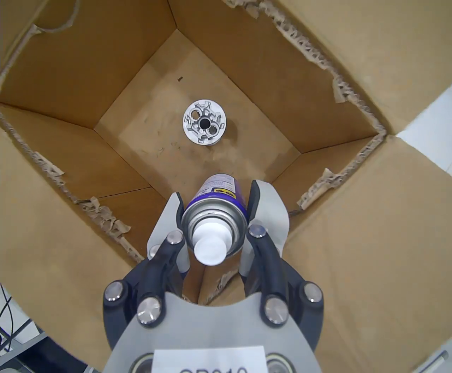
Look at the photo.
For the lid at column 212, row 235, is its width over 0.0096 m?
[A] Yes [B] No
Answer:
A
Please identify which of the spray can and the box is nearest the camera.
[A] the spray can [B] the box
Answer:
A
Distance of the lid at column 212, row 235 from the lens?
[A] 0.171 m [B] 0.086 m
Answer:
B
